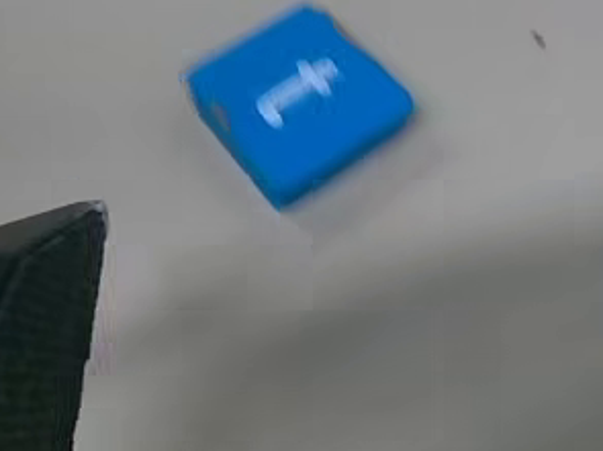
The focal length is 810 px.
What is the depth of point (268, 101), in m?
0.140
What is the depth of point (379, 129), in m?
0.139
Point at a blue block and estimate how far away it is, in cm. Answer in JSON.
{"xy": [297, 101], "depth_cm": 14.0}
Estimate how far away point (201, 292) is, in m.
0.130
